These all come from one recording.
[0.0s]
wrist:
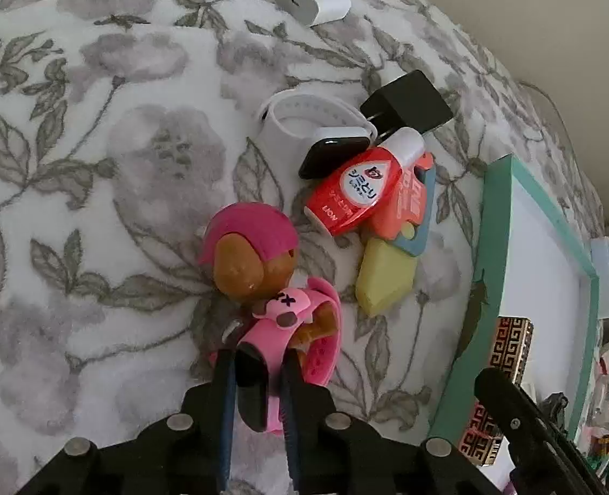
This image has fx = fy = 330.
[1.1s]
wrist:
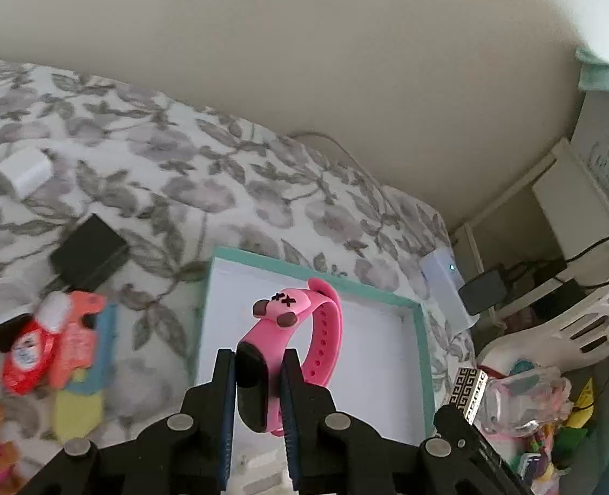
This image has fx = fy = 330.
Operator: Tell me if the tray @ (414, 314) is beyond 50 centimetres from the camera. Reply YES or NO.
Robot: NO
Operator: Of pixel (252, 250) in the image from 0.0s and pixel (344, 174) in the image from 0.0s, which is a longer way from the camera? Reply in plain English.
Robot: Looks like pixel (344, 174) in the image from 0.0s.
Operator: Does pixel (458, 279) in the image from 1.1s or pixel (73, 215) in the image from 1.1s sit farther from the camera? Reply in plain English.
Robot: Pixel (458, 279) in the image from 1.1s is the farther one.
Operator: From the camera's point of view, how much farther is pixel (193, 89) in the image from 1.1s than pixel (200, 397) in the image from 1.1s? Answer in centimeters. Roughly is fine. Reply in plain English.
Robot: About 31 centimetres.
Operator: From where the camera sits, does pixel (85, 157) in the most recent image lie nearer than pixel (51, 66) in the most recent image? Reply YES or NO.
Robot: YES
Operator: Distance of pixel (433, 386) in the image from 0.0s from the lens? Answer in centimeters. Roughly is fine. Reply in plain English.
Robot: Around 18 centimetres.
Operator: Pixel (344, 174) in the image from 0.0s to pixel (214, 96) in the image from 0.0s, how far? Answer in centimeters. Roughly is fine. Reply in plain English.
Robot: Best guess: 8 centimetres.
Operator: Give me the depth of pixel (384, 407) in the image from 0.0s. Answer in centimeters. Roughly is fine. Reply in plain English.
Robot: Approximately 17 centimetres.
